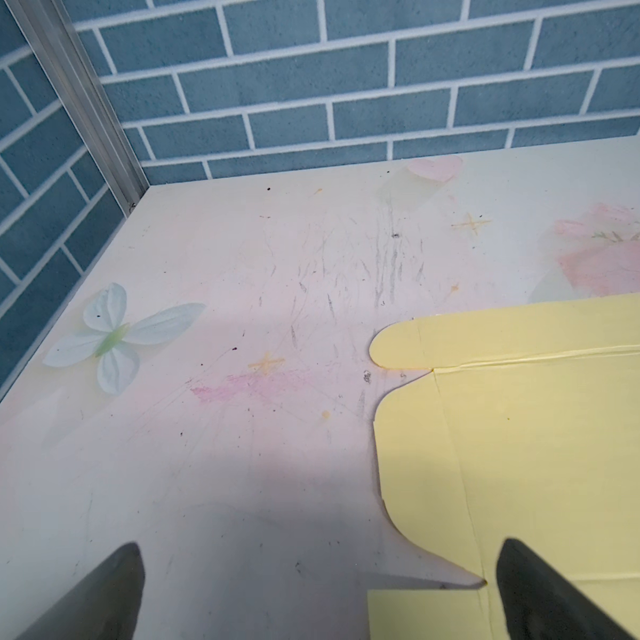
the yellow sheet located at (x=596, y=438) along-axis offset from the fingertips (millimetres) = 76
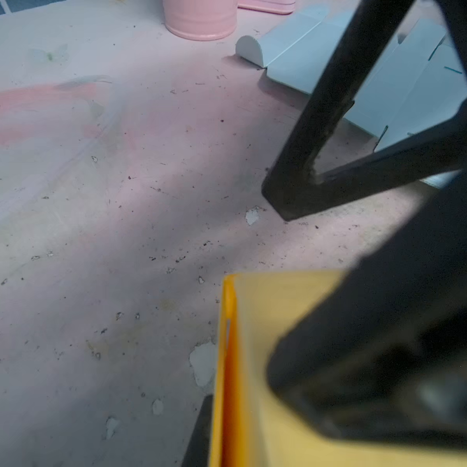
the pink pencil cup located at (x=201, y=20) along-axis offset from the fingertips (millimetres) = 320
